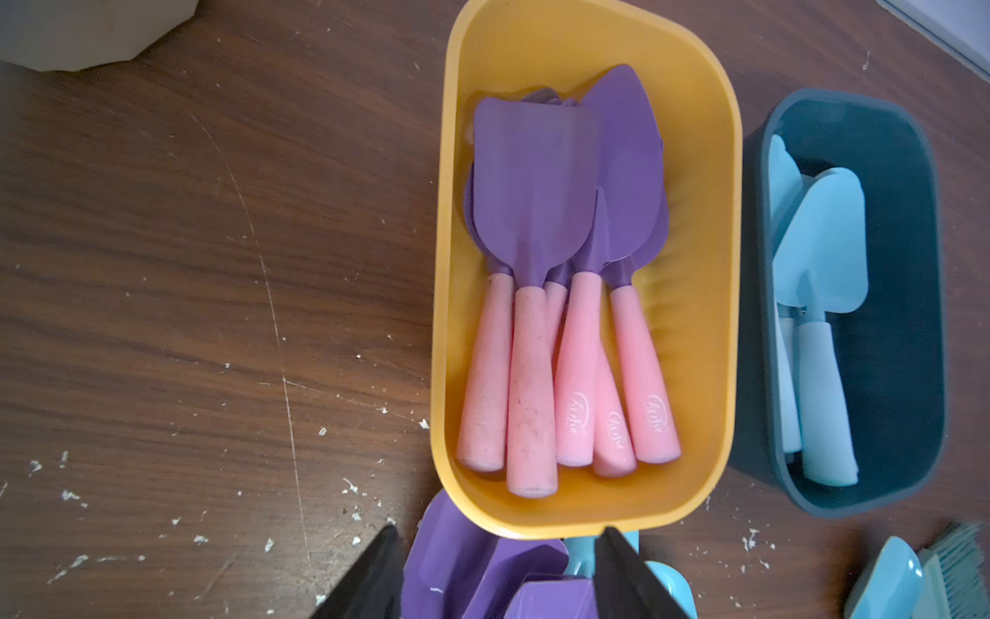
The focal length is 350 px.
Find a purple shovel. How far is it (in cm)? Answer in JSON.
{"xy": [538, 145], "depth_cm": 20.1}
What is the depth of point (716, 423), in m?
0.19
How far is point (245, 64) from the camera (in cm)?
19.0
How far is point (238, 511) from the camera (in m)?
0.19
